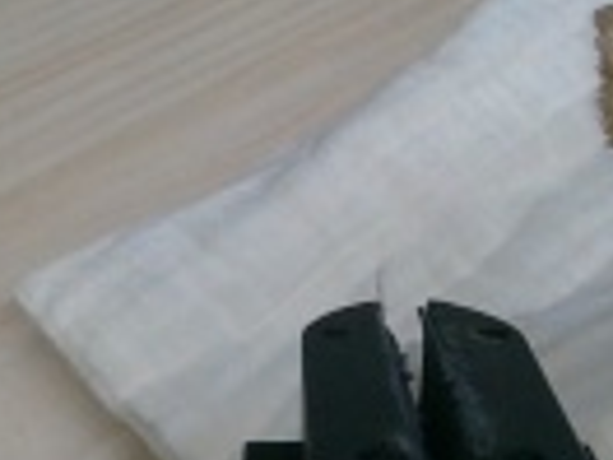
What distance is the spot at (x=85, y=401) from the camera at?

18.0 cm.

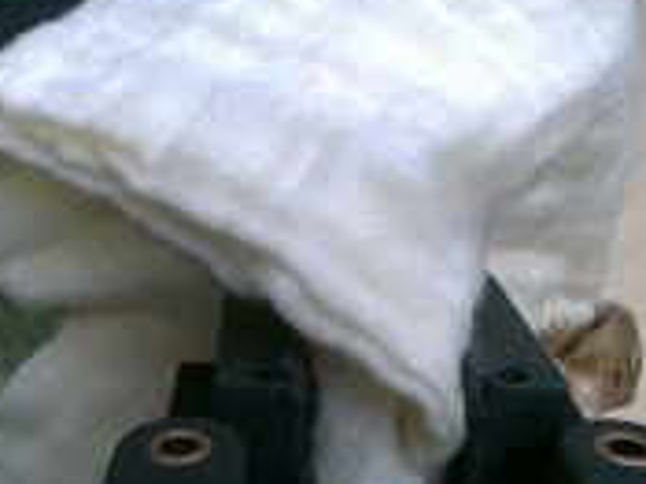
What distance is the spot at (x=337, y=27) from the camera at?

9.6 cm.

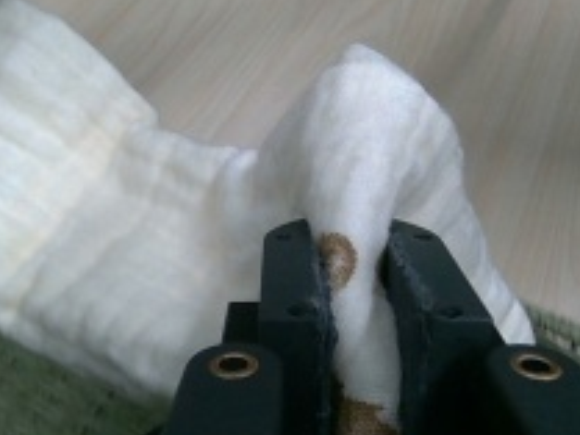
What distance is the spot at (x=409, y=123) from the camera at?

12.1 cm.

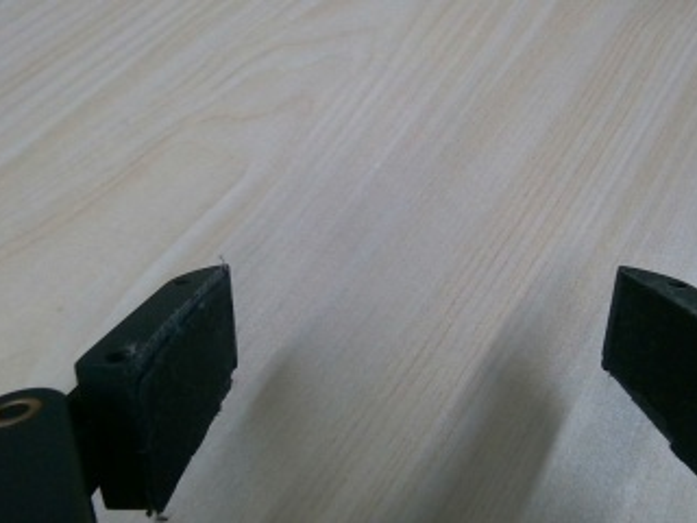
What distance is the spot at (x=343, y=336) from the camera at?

12.1 cm.

